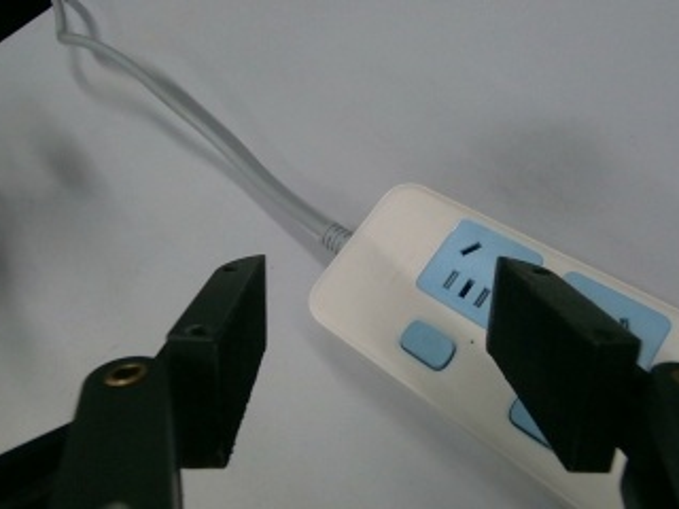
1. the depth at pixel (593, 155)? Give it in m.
0.21 meters.
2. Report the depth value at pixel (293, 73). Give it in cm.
28 centimeters.
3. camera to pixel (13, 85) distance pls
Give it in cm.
35 centimeters.
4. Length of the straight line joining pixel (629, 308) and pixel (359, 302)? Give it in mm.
90 millimeters.
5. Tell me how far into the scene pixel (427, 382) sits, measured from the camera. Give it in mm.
156 millimeters.
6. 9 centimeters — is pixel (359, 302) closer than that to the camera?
No.
